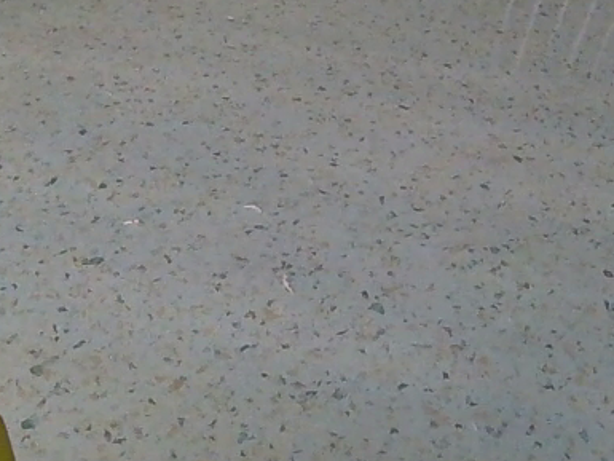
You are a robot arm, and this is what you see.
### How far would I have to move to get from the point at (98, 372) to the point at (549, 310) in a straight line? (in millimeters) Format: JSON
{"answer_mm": 152}

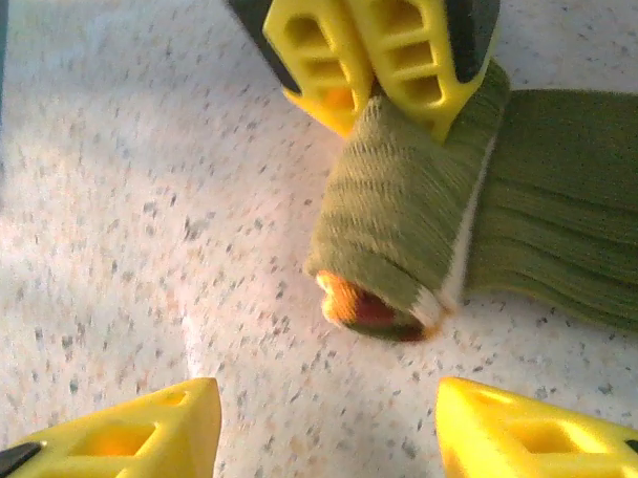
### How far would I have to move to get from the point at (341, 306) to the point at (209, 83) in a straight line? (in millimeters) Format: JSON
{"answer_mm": 133}

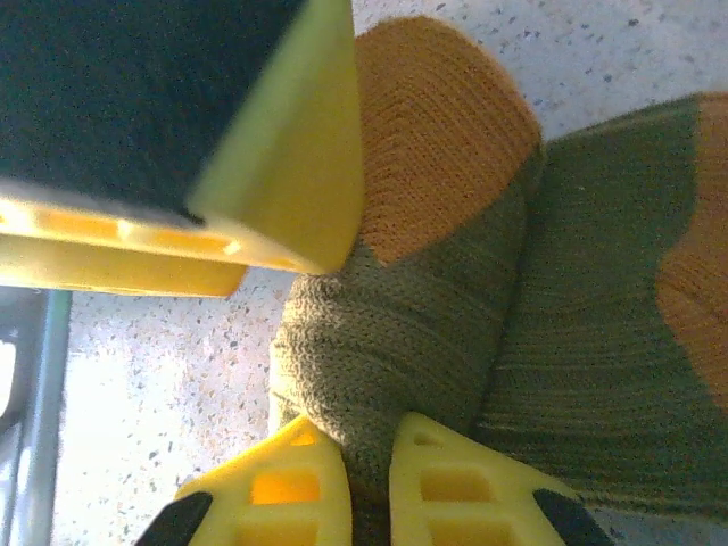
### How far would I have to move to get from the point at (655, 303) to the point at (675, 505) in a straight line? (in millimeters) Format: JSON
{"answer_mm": 38}

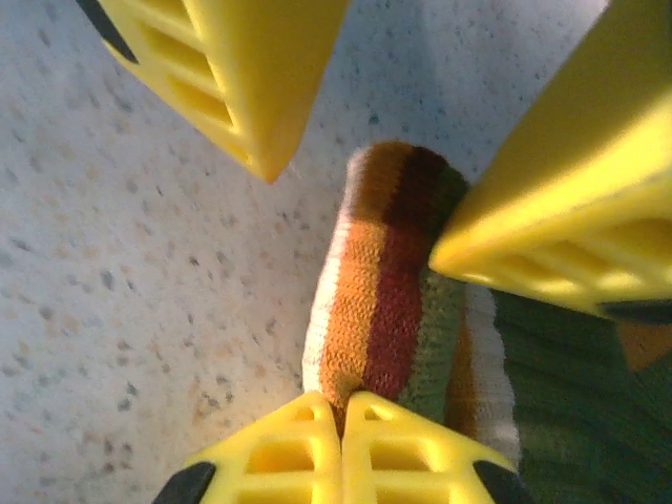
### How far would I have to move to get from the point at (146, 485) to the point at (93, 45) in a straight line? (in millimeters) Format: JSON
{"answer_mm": 112}

